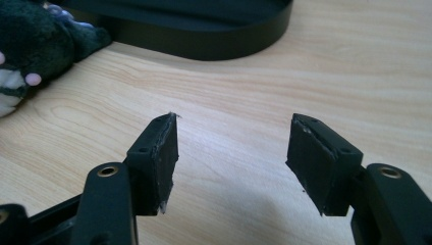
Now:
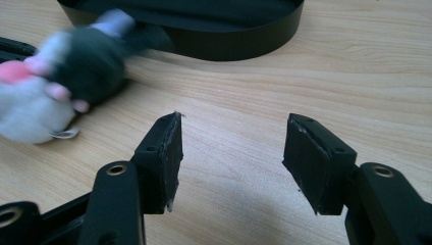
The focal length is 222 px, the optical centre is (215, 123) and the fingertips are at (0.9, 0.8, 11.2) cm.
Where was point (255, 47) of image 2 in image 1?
[244, 46]
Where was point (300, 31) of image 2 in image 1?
[289, 30]
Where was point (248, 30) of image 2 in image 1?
[236, 29]
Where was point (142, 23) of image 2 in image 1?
[132, 22]
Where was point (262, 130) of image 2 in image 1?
[249, 131]
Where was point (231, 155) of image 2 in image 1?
[217, 158]
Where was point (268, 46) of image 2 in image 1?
[257, 46]
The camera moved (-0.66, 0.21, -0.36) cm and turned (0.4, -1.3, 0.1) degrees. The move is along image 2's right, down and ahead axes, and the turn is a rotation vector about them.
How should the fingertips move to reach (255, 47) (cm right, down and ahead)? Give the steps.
Same point in image 1: (244, 46)
Lens distortion: small
With the camera's turn undone = (244, 46) rotated by (-0.4, 1.3, -0.1) degrees = (249, 47)
Parallax in x = 249 - 255 = -6 px, too small to triangulate
Estimated depth: about 19.4 cm
Right of the camera = (x - centre x) * depth / focal length = (255 - 215) * 19.4 / 222 = 3.5 cm
Down from the camera = (y - centre y) * depth / focal length = (47 - 123) * 19.4 / 222 = -6.6 cm
From the fingertips = (right, down, depth) - fingertips = (3.5, -6.6, 19.4) - (0.9, 0.8, 11.2) = (2.6, -7.4, 8.2) cm
Is that point where the fingertips would close? no
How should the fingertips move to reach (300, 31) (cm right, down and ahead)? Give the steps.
Same point in image 1: (289, 30)
Lens distortion: small
With the camera's turn undone = (289, 30) rotated by (-0.4, 1.3, -0.1) degrees = (294, 31)
Parallax in x = 294 - 300 = -6 px, too small to triangulate
Estimated depth: about 22.2 cm
Right of the camera = (x - centre x) * depth / focal length = (300 - 215) * 22.2 / 222 = 8.5 cm
Down from the camera = (y - centre y) * depth / focal length = (31 - 123) * 22.2 / 222 = -9.2 cm
From the fingertips = (right, down, depth) - fingertips = (8.5, -9.2, 22.2) - (0.9, 0.8, 11.2) = (7.6, -10.0, 11.0) cm
Is that point where the fingertips would close? no
